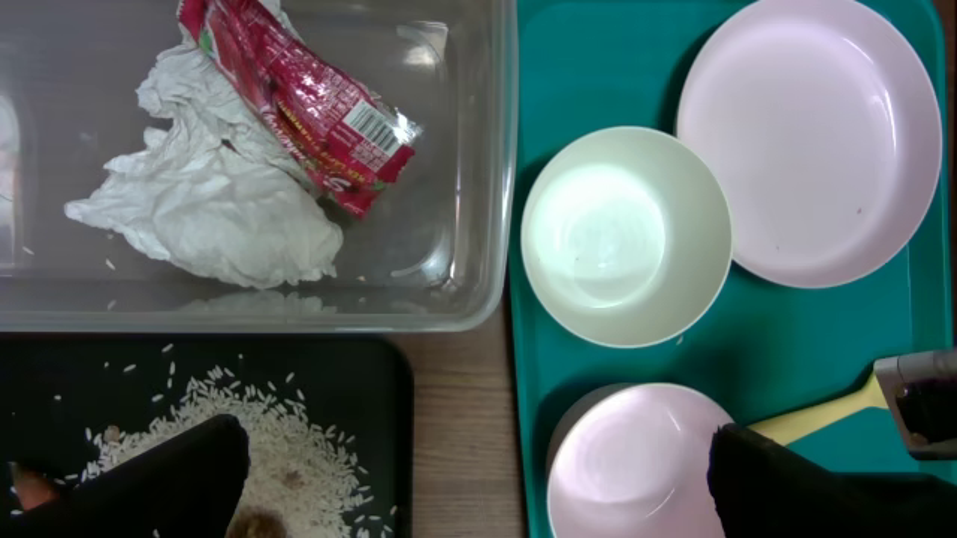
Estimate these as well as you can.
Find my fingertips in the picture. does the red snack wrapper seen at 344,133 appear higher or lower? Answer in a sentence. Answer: In the picture, the red snack wrapper seen at 344,133 appears higher than the fingertips.
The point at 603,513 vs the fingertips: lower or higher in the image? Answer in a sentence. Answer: In the image, the point at 603,513 appears lower than the fingertips.
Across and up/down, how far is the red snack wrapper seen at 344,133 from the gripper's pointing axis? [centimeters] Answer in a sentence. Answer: The gripper should go 7.3 cm to the left and 2.4 cm up.
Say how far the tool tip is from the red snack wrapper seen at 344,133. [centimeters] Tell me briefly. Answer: Looks like 21.0 cm.
